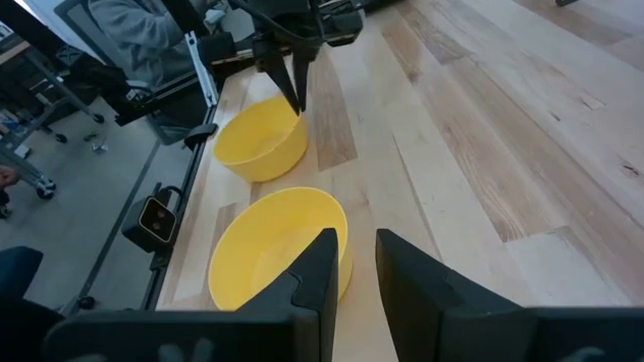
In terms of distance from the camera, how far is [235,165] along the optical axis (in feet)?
1.216

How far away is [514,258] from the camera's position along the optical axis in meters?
0.225

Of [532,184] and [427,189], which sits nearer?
[532,184]

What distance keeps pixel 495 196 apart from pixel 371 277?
0.118 metres

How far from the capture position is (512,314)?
0.134ft

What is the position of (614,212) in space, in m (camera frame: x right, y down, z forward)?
(0.197, 0.021, 0.220)

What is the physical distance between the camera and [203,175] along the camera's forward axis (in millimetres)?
467

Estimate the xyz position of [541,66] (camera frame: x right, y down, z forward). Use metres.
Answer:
(0.231, -0.121, 0.346)

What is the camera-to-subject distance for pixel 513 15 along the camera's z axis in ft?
1.418

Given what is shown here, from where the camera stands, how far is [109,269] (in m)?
1.795

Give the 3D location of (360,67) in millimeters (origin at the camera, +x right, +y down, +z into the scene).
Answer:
(58, -171, 501)

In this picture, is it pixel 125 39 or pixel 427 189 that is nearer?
pixel 427 189

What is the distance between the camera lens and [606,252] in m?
0.206

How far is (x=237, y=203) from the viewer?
1.277 feet

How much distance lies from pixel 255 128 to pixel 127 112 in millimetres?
472

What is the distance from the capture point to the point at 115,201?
230.7 cm

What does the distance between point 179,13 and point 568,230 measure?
2.245 feet

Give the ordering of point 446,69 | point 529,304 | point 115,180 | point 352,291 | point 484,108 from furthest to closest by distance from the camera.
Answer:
point 115,180
point 446,69
point 484,108
point 352,291
point 529,304

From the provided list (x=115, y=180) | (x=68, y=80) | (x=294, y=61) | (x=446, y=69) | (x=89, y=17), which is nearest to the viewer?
(x=294, y=61)

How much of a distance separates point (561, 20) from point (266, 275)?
43.7 cm

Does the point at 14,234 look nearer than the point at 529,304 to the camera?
No

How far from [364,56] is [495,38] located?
0.613ft

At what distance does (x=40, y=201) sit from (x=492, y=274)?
3.662 m
